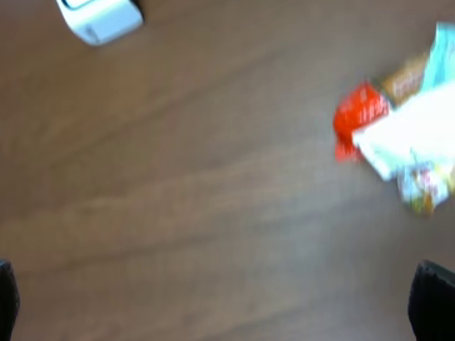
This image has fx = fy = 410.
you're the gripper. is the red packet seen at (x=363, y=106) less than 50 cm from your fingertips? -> yes
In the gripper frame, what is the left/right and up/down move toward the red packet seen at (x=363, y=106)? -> right by 14.3 cm and down by 6.6 cm
